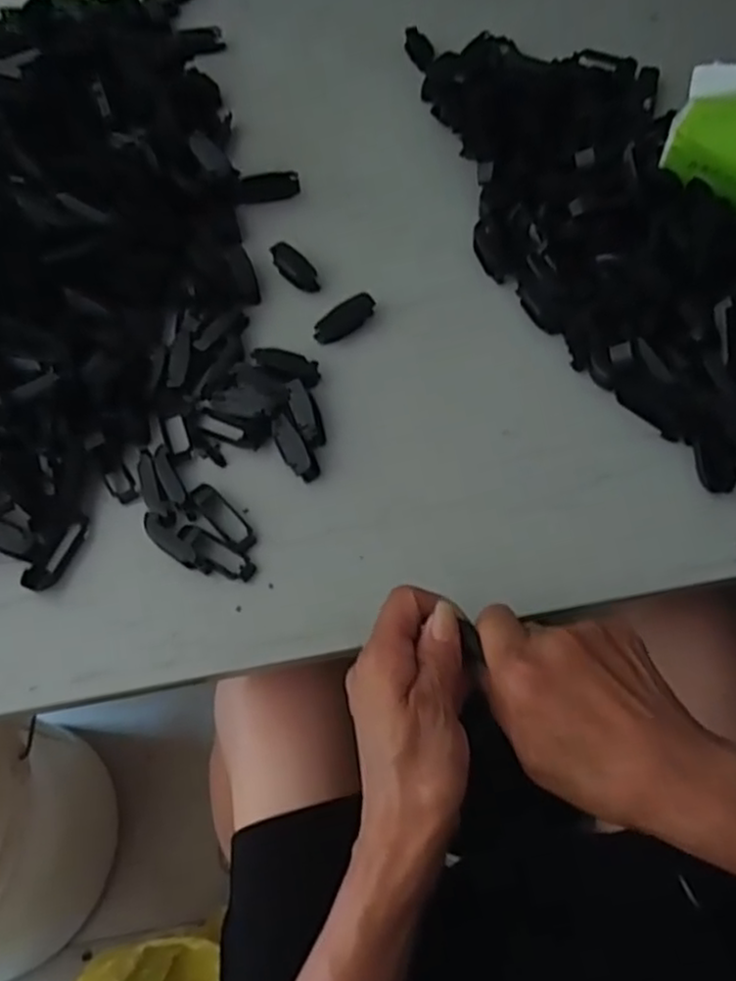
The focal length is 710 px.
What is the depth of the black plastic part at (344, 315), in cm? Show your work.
Opposite edges: (315, 339), (374, 299)
True span ≈ 5.1 cm
Span in pixels = √((374 − 315)² + (339 − 299)²) = 71 px
Depth = focal length × true span ÷ span in pixels = 710 × 5.1 ÷ 71 = 51.0 cm
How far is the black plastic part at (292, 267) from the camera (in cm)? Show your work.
Opposite edges: (272, 245), (318, 291)
True span ≈ 4.9 cm
Span in pixels = √((318 − 272)² + (291 − 245)²) = 65 px
Depth = focal length × true span ÷ span in pixels = 710 × 4.9 ÷ 65 = 53.5 cm
